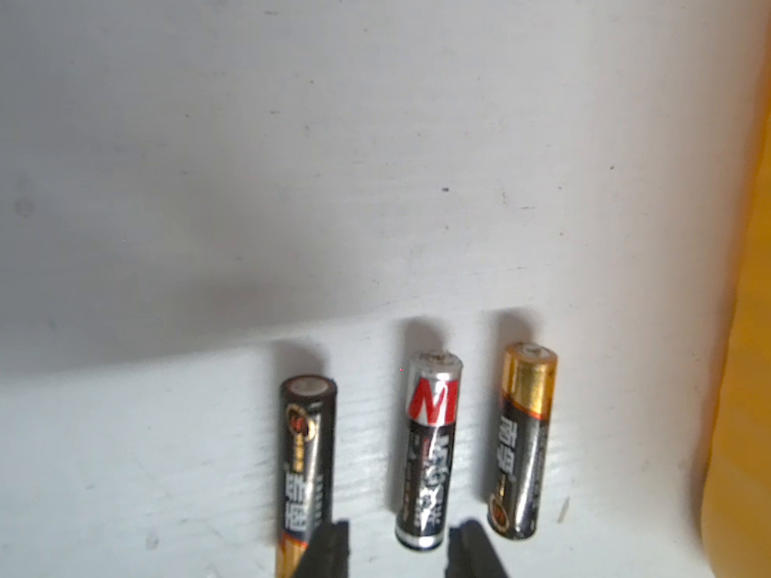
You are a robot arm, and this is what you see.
**Question:** Quick check: fingertips to the black-and-gold battery located at (309, 394), along the approach axis, how far? Answer in a sentence.
**Answer:** The black-and-gold battery located at (309, 394) lies ahead of the gripper tips, along the gripper axis, by 3.2 cm.

**Question:** To center the black-and-gold battery located at (309, 394) on the gripper's axis, what sideways and vertical motion is required? Answer in a sentence.
**Answer:** The horizontal and vertical correction to target the black-and-gold battery located at (309, 394) is 2.2 cm left and 0.5 cm up.

